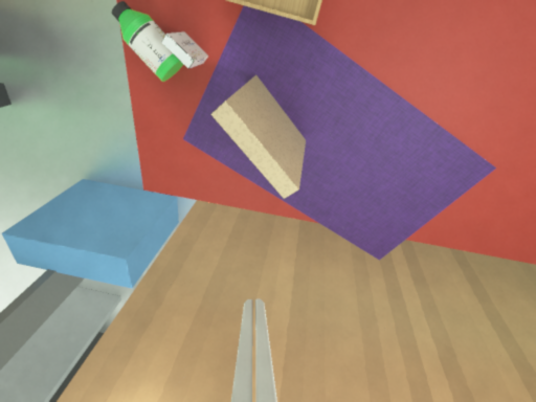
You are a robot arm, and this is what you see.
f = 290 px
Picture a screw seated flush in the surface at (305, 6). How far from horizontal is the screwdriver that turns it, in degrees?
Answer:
90 deg.
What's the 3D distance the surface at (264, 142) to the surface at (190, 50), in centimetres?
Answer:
22.6 centimetres.
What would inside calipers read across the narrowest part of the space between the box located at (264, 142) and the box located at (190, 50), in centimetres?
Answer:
8.2 centimetres.
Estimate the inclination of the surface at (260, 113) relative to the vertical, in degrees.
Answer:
0 deg.
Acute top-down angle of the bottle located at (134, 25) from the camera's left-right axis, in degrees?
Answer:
49 deg.
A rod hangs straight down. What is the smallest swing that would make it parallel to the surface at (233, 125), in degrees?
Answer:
90 deg.
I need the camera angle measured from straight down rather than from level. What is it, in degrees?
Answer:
34 deg.
